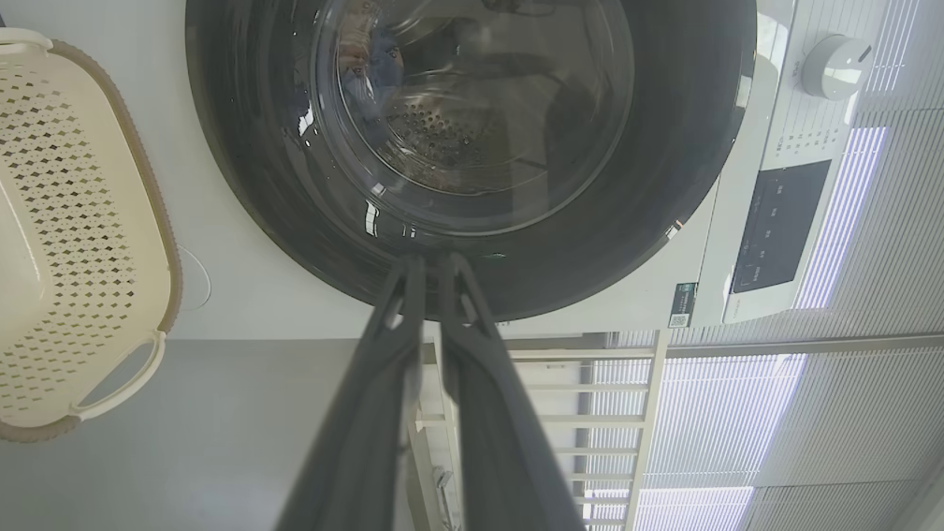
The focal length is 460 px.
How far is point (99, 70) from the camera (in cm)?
40.1
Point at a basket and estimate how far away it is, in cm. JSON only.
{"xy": [13, 276], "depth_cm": 44.5}
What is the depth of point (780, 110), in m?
0.415
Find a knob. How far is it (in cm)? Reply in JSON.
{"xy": [836, 68], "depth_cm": 38.8}
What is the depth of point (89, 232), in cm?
47.1
